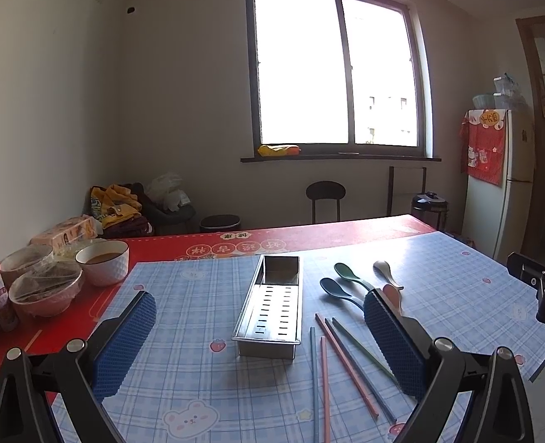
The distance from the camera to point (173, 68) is 1.28 meters.
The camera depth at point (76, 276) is 0.41 meters.
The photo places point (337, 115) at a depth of 1.67 meters.
